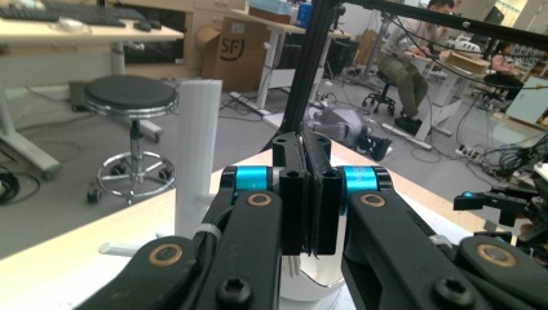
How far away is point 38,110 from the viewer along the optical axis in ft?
5.460

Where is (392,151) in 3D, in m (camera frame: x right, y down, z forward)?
(1.077, -0.031, 2.558)

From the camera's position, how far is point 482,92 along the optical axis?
12.536ft

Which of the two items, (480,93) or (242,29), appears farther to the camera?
(480,93)

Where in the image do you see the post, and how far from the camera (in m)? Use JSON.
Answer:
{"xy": [197, 149], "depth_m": 0.145}

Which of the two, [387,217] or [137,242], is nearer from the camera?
[387,217]

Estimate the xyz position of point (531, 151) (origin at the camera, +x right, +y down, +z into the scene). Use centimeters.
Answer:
(247.4, -3.3, 267.4)

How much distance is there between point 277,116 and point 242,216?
241.6 cm

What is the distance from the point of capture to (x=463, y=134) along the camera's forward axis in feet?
10.680

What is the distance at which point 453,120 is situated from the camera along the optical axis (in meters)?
3.492

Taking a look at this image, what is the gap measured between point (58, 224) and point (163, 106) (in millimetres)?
609

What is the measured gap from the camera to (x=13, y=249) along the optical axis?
0.937 m

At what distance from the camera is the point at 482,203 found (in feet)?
1.405

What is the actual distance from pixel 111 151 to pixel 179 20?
143.7 cm

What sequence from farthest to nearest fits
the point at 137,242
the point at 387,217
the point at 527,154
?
the point at 527,154 → the point at 137,242 → the point at 387,217

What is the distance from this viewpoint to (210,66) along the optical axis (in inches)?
101.36

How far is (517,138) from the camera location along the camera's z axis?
3406mm

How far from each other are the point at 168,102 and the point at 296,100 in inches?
26.59
